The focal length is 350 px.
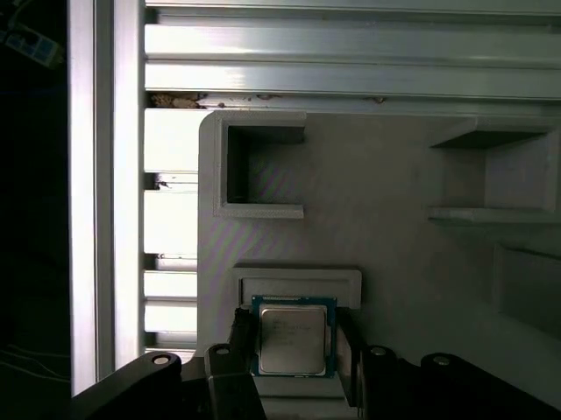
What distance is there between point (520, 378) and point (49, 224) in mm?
1156

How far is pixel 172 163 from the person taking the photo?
17.1 cm

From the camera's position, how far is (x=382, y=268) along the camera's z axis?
0.17 metres

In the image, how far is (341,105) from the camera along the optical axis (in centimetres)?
17.0

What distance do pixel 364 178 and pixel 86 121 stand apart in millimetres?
137

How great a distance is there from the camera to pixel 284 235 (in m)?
0.17

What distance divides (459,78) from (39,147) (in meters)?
1.15

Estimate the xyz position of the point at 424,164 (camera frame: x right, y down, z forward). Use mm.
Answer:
(68, -25, 162)

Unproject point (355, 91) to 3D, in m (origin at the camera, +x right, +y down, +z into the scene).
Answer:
(0.037, -0.061, 0.169)

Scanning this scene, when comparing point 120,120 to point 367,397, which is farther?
point 120,120

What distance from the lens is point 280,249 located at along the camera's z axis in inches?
6.50

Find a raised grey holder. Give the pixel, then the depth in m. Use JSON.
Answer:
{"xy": [298, 283], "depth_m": 0.157}

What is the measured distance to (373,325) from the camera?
0.547 feet

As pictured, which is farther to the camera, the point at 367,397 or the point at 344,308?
the point at 344,308

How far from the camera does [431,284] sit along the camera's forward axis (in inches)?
6.50

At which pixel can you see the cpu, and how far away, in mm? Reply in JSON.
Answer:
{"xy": [294, 339], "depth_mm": 154}

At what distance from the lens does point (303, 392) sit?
162 millimetres

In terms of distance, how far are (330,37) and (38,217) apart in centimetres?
111.7
